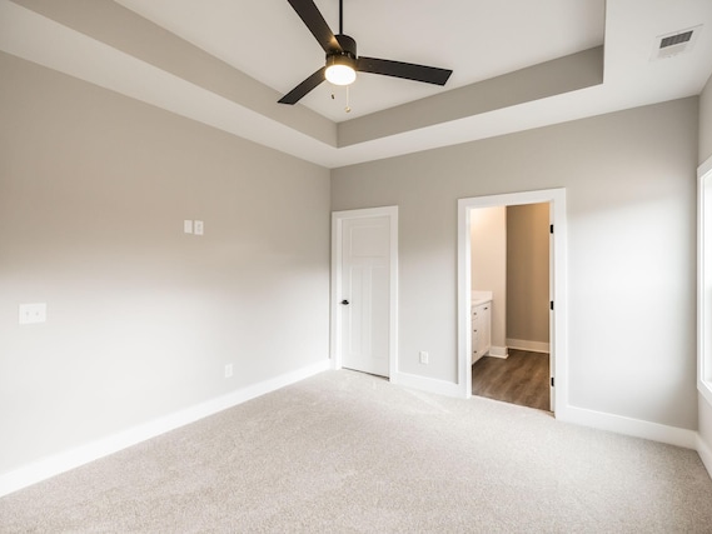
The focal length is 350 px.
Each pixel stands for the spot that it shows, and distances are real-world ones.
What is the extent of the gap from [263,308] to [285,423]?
1211 millimetres

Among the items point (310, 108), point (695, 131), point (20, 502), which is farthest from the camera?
point (310, 108)

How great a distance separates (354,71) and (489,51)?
1204 millimetres

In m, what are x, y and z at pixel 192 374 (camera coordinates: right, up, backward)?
(-1.44, -0.95, -3.14)

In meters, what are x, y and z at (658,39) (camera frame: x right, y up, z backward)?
(1.69, 1.27, -1.92)

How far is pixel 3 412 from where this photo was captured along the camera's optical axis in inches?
85.1

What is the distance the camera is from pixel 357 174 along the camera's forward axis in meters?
4.38

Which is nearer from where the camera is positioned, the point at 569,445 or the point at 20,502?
the point at 20,502

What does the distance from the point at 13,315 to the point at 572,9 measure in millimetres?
3844

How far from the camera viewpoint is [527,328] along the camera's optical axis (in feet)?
18.3

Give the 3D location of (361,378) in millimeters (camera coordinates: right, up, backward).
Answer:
(64, -1338, -4222)

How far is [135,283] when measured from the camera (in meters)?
2.75

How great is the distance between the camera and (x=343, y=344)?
15.1ft

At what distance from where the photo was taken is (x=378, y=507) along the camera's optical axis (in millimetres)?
1997

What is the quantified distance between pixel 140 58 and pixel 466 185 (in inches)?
112

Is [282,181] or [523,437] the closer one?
[523,437]

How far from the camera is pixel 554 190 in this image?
305 cm

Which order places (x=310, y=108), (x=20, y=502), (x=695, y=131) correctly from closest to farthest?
1. (x=20, y=502)
2. (x=695, y=131)
3. (x=310, y=108)

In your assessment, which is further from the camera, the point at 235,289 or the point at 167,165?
the point at 235,289

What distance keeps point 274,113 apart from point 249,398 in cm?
275

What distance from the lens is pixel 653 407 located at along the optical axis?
8.79ft

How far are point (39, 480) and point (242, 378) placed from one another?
5.12ft

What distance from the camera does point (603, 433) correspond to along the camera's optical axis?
2799 millimetres
